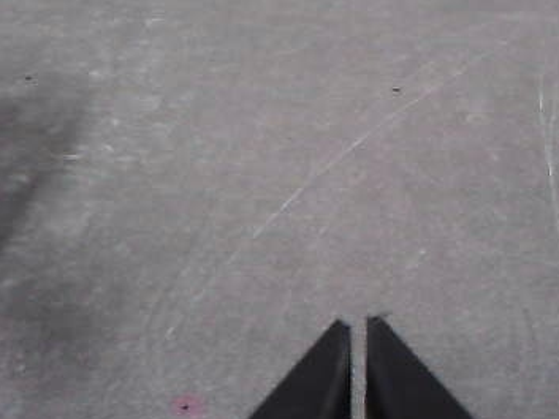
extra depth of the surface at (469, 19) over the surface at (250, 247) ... 0.219 m
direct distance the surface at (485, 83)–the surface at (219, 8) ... 0.213 m
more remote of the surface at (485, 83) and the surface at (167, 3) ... the surface at (167, 3)
